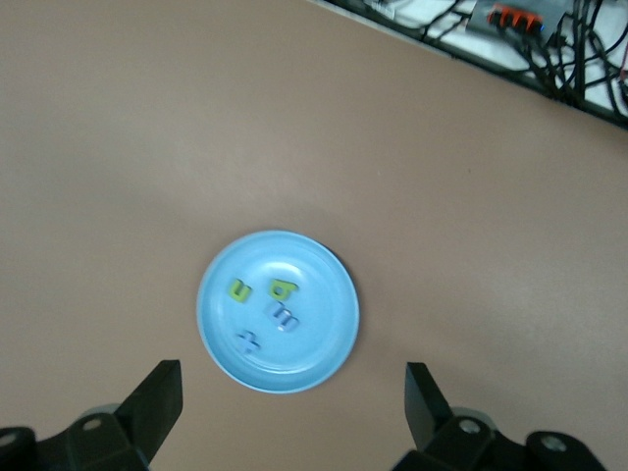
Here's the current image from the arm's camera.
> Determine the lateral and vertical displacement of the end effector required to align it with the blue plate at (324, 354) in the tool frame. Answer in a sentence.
To line the gripper up with the blue plate at (324, 354) in its own frame, it should move 1.9 centimetres to the right and 10.7 centimetres down.
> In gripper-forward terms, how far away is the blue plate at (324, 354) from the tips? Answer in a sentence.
For the fingertips to be even with the blue plate at (324, 354), the arm must advance 30.0 centimetres.
